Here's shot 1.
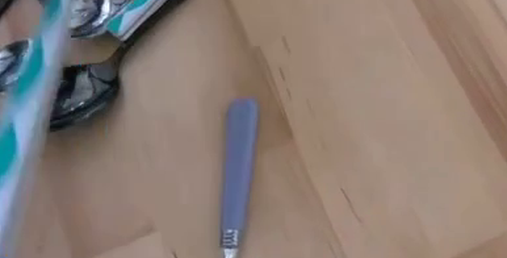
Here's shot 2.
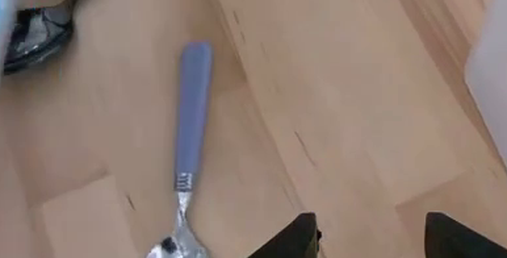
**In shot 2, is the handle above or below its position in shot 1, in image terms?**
Above.

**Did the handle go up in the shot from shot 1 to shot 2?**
Yes.

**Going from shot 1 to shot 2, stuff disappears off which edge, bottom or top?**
Top.

